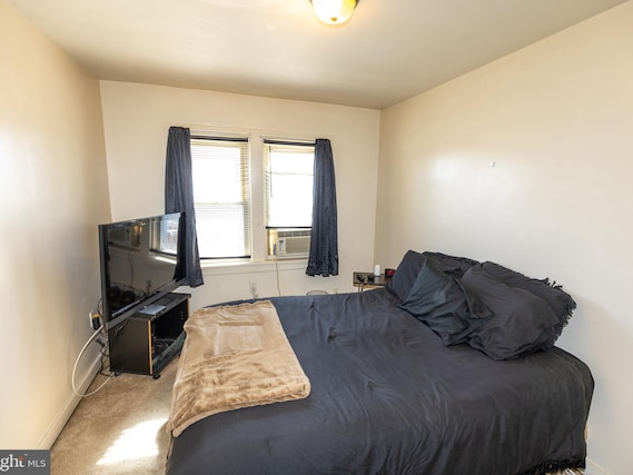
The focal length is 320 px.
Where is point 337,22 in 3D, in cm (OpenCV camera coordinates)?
(11, -113, 168)

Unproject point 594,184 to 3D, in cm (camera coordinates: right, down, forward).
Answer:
(154, -29, 170)

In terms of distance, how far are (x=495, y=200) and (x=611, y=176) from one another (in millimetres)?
737

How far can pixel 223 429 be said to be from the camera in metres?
1.22

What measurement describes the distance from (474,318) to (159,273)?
2.49 metres

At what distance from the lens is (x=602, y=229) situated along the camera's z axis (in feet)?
5.47

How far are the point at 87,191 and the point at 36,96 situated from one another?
859mm

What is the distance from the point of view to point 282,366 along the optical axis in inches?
61.6

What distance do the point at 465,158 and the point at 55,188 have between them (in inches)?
118

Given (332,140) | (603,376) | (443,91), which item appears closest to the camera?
(603,376)

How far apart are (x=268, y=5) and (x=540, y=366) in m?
2.35

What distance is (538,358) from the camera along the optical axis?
5.51 ft

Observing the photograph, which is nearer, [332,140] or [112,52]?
[112,52]

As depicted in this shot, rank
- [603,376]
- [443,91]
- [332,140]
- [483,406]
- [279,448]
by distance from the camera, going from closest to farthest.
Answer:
[279,448] < [483,406] < [603,376] < [443,91] < [332,140]

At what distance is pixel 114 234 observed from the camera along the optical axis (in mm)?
2233

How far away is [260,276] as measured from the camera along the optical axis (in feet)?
12.1

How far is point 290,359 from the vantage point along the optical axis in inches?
64.5

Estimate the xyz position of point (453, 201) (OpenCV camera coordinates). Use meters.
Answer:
(1.20, -0.31, 2.74)

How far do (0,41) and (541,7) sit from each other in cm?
275

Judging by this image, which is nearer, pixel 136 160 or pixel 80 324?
pixel 80 324

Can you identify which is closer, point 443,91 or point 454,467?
point 454,467

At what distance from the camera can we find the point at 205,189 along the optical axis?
3.48m

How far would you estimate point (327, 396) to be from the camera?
1408 millimetres
